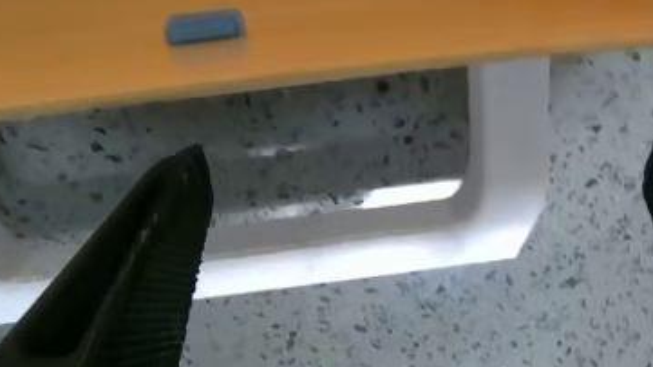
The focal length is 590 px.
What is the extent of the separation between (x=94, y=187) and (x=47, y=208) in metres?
0.015

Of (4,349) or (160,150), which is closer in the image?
(4,349)

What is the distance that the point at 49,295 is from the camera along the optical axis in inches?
3.22

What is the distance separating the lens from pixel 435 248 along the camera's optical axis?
0.449ft

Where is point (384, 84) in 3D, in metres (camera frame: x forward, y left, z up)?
(0.155, -0.016, 0.026)

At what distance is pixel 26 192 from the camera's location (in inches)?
6.55

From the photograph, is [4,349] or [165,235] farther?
[165,235]

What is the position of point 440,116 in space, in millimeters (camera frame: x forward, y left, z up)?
(159, -32, 18)

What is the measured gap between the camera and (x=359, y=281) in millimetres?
179

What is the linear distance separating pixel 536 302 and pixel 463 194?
65 mm

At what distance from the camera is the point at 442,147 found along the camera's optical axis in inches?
6.38

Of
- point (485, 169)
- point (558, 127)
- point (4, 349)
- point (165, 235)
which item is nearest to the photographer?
point (4, 349)

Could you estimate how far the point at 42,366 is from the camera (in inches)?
2.86

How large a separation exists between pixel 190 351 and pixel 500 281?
100mm

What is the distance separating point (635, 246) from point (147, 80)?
15.3 cm

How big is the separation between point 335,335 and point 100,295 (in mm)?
112

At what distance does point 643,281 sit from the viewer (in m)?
0.180

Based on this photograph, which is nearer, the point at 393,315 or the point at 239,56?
the point at 239,56

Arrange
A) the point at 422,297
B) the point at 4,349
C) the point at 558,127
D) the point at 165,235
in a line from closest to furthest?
1. the point at 4,349
2. the point at 165,235
3. the point at 558,127
4. the point at 422,297

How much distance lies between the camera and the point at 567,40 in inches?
3.48

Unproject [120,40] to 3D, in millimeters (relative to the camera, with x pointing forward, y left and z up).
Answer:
(142, 48, 33)

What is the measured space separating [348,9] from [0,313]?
0.357 ft

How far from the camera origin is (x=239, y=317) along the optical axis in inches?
7.20
